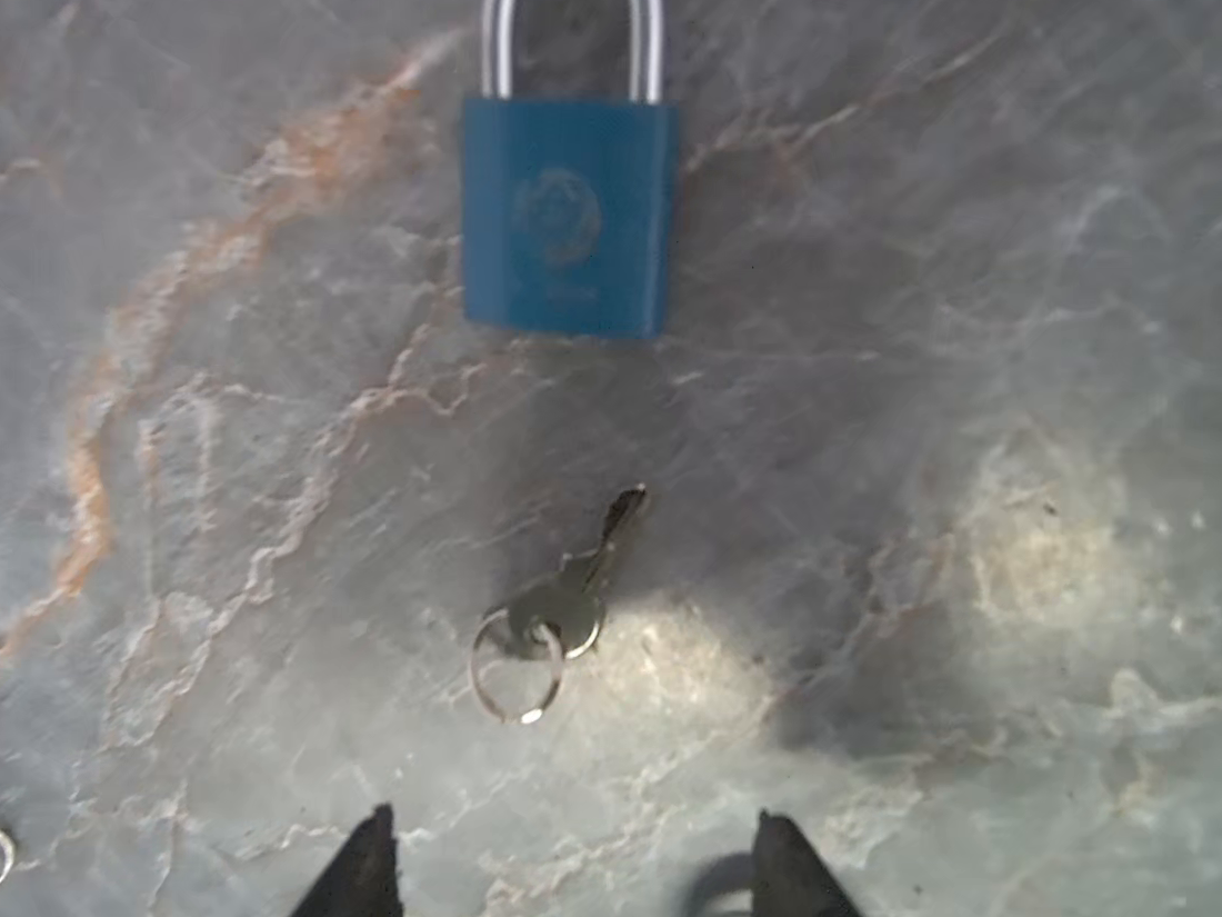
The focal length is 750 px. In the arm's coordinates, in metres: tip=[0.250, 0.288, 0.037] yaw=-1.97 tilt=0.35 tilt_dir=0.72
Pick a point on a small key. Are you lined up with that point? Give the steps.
Small key: pixel (567, 605)
Spot straight below the gripper: (614, 727)
Offset right in the image ≈ -0.008 m
Offset up in the image ≈ 0.018 m
Image right, in the arm's axes = (cos(yaw), sin(yaw)) = (cos(-1.97), sin(-1.97)) = (-0.389, -0.921)
Image up, in the arm's axes = (-sin(yaw), cos(yaw)) = (0.921, -0.389)
Move = offset right * image right + offset up * image up = -0.008 * (-0.389, -0.921) + 0.018 * (0.921, -0.389) = (0.020, 0.000) m
New position = tip + move = (0.250, 0.288) + (0.020, 0.000) = (0.270, 0.288) m
Distance to move = sqrt(0.020^2 + 0.000^2) = 0.02000 m
Lined up (within 0.02 m)? 0.02000 >= 0.02, so no
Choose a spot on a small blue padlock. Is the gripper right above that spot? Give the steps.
Small blue padlock: pixel (567, 165)
Spot straight below the gripper: (614, 727)
Offset right in the image ≈ -0.004 m
Offset up in the image ≈ 0.077 m
Image right, in the arm's axes = (cos(yaw), sin(yaw)) = (cos(-1.97), sin(-1.97)) = (-0.389, -0.921)
Image up, in the arm's axes = (-sin(yaw), cos(yaw)) = (0.921, -0.389)
Move = offset right * image right + offset up * image up = -0.004 * (-0.389, -0.921) + 0.077 * (0.921, -0.389) = (0.072, -0.026) m
New position = tip + move = (0.250, 0.288) + (0.072, -0.026) = (0.322, 0.262) m
Distance to move = sqrt(0.072^2 + (-0.026)^2) = 0.077 m
Lined up (within 0.02 m)? 0.077 >= 0.02, so no
